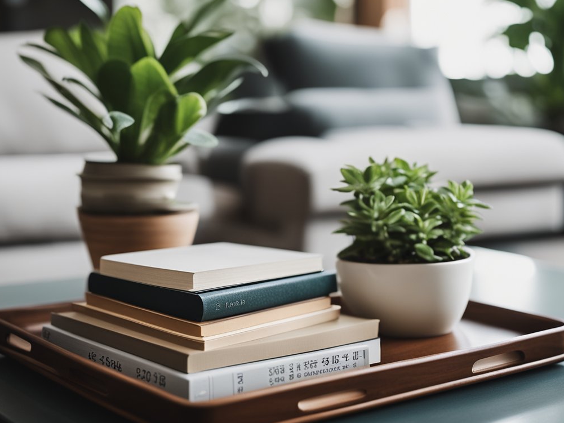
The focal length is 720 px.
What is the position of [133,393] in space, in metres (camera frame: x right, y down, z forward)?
(-0.10, 0.12, 0.49)

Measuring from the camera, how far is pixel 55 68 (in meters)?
2.40

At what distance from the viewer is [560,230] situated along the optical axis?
3.00 meters

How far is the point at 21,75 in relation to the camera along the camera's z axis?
236cm

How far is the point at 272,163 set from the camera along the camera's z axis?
2.33m

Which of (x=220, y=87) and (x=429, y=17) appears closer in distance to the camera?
(x=220, y=87)

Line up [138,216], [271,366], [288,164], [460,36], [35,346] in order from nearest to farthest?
[271,366], [35,346], [138,216], [288,164], [460,36]

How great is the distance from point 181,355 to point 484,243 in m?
2.49

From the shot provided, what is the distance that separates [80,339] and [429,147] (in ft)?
6.79

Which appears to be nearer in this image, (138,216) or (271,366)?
(271,366)

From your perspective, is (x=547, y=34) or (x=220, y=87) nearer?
(x=220, y=87)

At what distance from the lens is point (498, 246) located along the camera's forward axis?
2.98 metres

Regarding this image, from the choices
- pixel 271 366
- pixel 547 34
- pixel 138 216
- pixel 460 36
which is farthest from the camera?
pixel 460 36

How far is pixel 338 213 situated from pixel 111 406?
5.90 feet

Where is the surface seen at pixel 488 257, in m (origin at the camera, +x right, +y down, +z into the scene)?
(0.37, 0.08, 1.28)

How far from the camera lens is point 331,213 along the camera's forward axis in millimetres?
2278

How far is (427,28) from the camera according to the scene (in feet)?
17.8

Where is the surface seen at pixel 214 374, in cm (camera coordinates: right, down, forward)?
(-5, 11, 50)

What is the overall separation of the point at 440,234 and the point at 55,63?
2.06m

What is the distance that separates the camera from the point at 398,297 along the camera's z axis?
657 mm

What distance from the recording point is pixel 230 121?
288cm

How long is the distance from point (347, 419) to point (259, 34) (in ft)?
15.6

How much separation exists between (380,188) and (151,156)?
307mm
